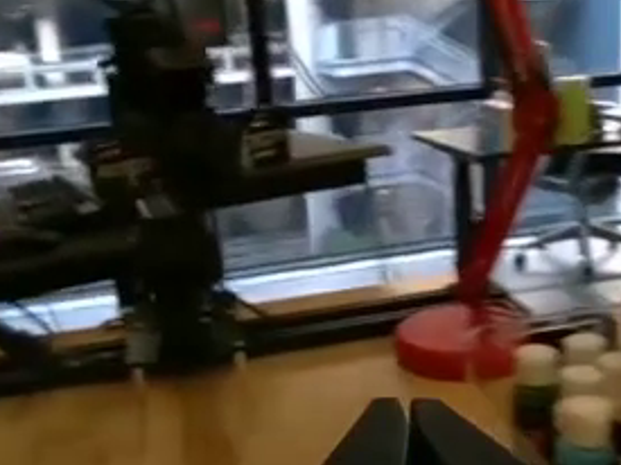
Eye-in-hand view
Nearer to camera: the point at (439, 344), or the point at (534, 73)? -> the point at (534, 73)
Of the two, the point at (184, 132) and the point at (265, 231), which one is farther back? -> the point at (265, 231)
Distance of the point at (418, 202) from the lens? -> 3.77 m
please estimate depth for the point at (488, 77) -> 3.86 m
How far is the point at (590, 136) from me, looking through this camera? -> 2.47 m
